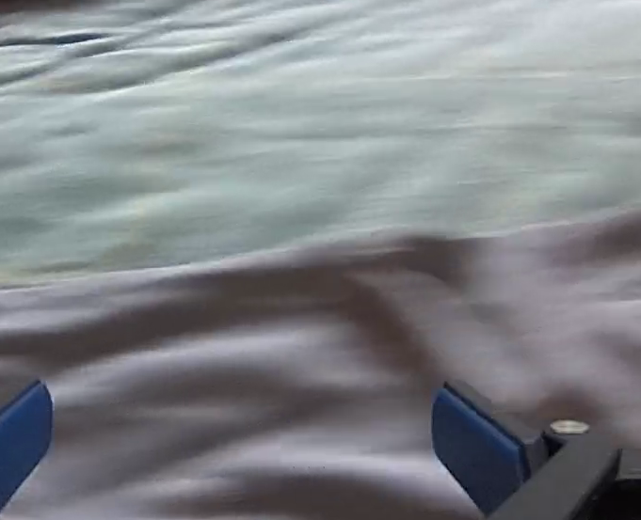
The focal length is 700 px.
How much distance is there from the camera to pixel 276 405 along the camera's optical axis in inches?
8.34

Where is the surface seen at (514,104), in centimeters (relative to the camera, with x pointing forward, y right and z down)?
(34.3, 10.0, -7.8)

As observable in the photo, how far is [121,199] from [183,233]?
1.51 inches

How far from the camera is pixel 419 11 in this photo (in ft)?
1.425

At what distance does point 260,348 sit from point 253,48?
234 millimetres

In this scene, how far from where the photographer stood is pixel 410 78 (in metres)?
0.363

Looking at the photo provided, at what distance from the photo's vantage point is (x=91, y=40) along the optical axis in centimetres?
42.1

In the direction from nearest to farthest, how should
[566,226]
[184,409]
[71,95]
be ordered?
[184,409], [566,226], [71,95]

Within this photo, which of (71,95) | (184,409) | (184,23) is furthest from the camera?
(184,23)

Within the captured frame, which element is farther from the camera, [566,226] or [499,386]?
[566,226]

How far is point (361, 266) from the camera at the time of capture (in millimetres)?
246

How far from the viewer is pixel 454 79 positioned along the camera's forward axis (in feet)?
1.191

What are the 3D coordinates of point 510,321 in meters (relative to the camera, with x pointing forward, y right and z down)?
(0.231, 0.064, 0.021)

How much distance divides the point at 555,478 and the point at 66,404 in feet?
0.550

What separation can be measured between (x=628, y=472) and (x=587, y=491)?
1.6cm

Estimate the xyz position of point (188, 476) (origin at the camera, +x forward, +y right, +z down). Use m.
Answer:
(0.196, -0.037, 0.064)

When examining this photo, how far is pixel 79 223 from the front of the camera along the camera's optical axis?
28.5cm

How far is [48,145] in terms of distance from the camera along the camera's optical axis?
1.073 feet

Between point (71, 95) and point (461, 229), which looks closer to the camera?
point (461, 229)

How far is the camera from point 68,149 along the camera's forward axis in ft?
1.060

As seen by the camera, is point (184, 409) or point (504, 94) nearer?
point (184, 409)

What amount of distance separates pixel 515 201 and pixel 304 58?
0.536 ft

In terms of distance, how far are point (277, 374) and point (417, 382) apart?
0.044 m
